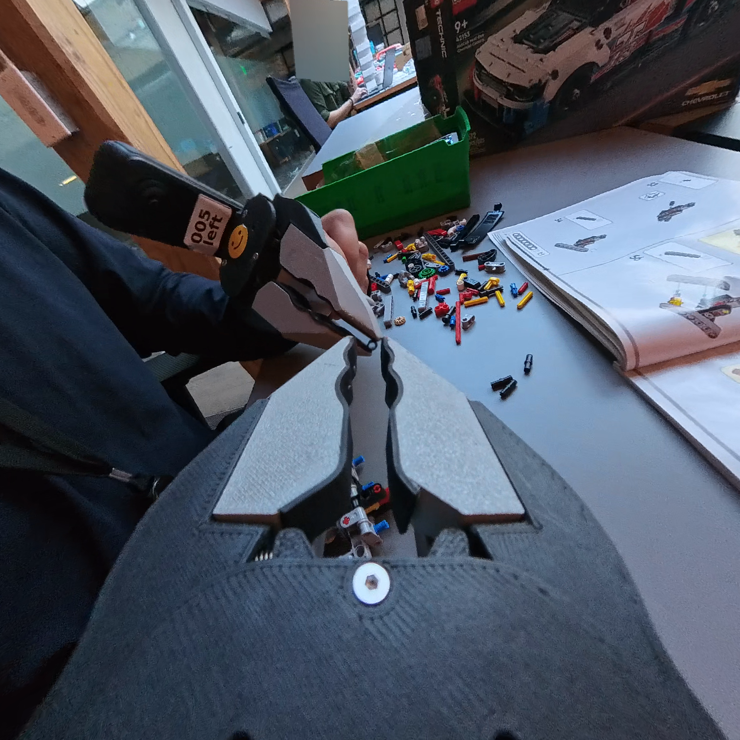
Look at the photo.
Prompt: Is the spot at pixel (370,205) nearer to the point the photo was taken from than the spot at pixel (371,420)? Return a boolean.
Response: False

Prompt: Is the spot at pixel (80,29) nearer to the point the photo was taken from than the spot at pixel (156,517)? Return a boolean.
Response: False

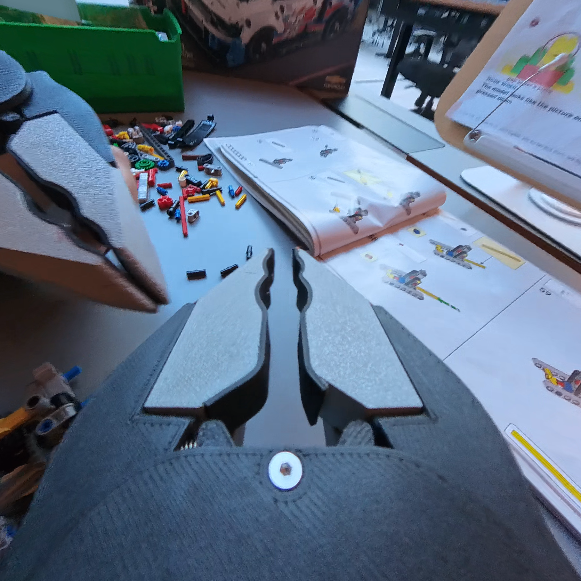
Prompt: Is the spot at pixel (403,129) nearer to the point the photo was taken from than the spot at pixel (459,416)? Return a boolean.
Response: False

Prompt: Is the spot at pixel (64,332) nearer to the point the photo was taken from than the spot at pixel (395,177)? Return a boolean.
Response: True

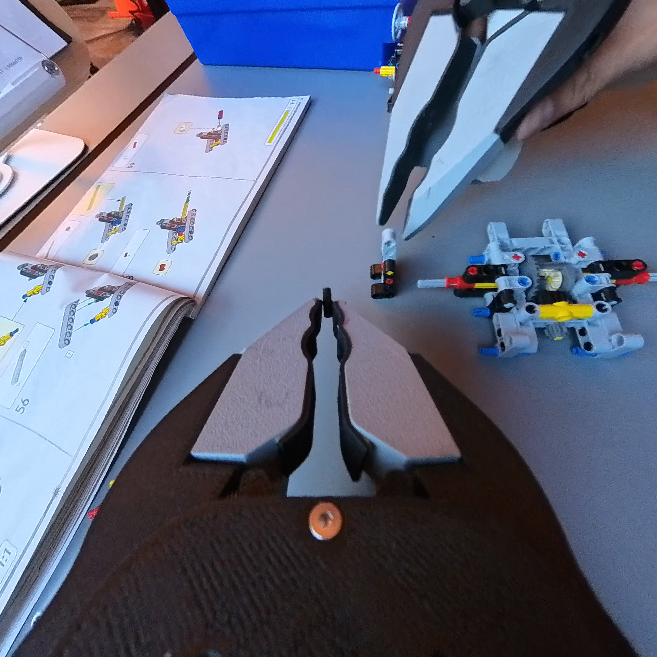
Prompt: Is the spot at pixel (87,223) nearer to the point the photo was taken from than the spot at pixel (553,328)? Return a boolean.
Response: False

Prompt: Is the spot at pixel (0,467) nearer to the point the photo was taken from than the spot at pixel (293,176)? Return a boolean.
Response: True

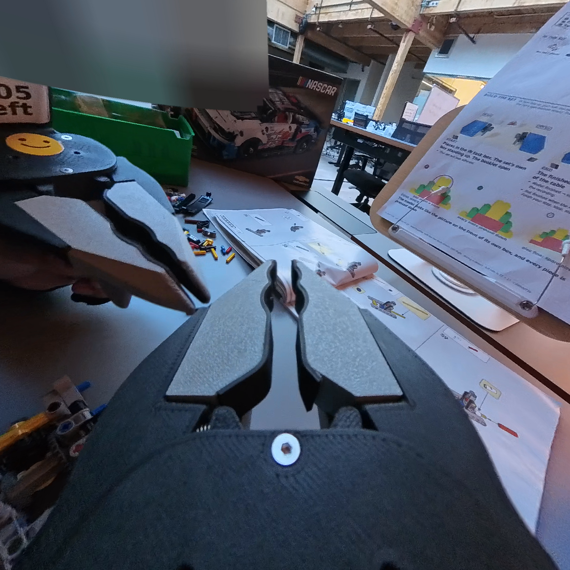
Prompt: Is the spot at pixel (393,414) nearer to the point the photo was taken from than the spot at pixel (525,363)? Return a boolean.
Response: True

Prompt: Is the spot at pixel (119,110) nearer to the point the photo was taken from than the spot at pixel (339,377)? Return a boolean.
Response: False

